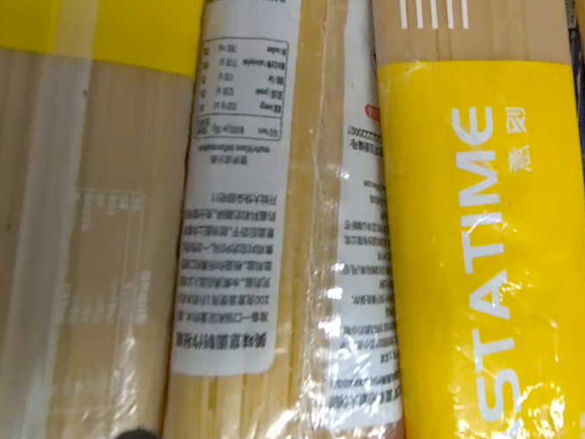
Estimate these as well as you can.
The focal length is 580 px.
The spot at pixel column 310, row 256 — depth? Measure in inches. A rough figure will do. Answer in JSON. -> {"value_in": 7}
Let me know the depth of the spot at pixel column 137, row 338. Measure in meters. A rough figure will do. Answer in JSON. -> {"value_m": 0.18}
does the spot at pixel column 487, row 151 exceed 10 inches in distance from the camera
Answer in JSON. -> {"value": false}
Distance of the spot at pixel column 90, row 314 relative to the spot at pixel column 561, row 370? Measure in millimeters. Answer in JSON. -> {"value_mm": 152}
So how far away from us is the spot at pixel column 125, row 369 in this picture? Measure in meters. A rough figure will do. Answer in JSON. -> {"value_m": 0.18}
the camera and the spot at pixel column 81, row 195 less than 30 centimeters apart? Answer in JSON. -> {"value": true}
